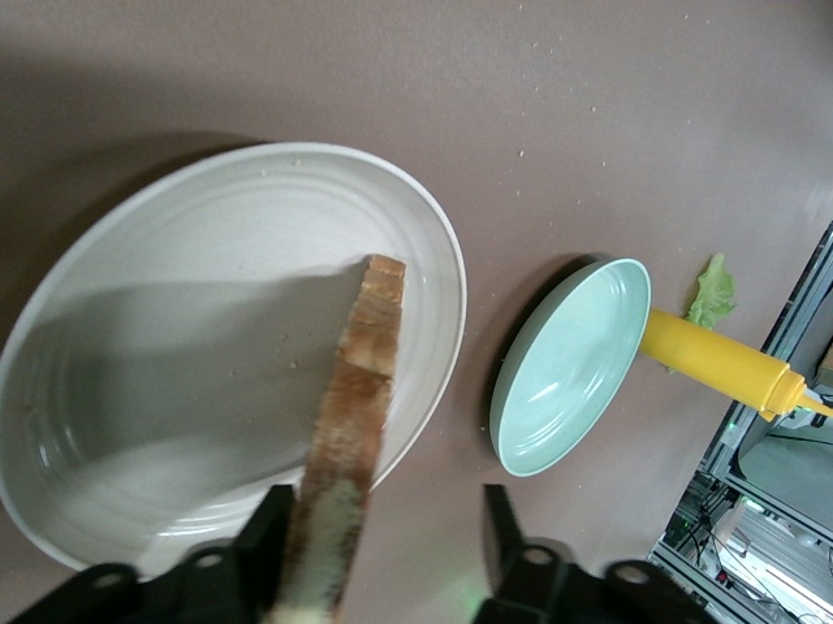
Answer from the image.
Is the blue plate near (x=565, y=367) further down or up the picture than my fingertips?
up
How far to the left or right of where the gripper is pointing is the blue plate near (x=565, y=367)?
14 centimetres to the right
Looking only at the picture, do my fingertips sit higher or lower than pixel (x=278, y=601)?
higher
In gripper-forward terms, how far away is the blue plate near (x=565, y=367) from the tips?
29 centimetres
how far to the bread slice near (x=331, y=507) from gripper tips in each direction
1 centimetre to the left, 1 centimetre up, 3 centimetres back
